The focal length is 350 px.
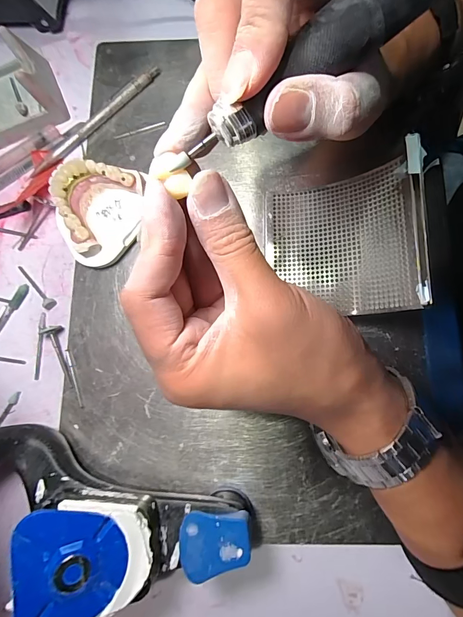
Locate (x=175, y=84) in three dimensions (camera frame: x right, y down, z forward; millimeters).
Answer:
(-46, -197, 293)

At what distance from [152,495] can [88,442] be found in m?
0.066

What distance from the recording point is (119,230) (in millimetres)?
273

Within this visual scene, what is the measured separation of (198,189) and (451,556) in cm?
20.4

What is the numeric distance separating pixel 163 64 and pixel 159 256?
0.257m

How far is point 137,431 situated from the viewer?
0.268 m

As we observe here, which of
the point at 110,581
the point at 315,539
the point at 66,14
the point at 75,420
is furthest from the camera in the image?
the point at 66,14

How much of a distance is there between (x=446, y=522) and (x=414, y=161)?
7.25 inches

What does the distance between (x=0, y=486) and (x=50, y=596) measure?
4.18 inches

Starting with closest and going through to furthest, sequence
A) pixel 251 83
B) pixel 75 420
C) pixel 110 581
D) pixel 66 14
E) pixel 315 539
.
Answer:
pixel 251 83
pixel 110 581
pixel 315 539
pixel 75 420
pixel 66 14

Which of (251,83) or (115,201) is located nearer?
(251,83)

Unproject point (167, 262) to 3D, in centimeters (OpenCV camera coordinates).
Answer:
(-2.3, -1.9, 13.2)

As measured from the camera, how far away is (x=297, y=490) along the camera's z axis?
0.245 m

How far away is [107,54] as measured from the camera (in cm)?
30.6

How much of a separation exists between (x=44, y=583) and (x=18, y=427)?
95mm

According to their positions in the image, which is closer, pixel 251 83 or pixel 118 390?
pixel 251 83

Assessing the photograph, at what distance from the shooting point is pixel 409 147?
18.2cm

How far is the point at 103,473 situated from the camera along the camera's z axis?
0.268 m

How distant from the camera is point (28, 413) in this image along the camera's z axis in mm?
282

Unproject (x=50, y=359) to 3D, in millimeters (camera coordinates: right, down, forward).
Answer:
(-132, 34, 285)

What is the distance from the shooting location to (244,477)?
0.253 m

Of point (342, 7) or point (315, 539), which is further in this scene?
point (315, 539)

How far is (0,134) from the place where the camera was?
0.300 metres
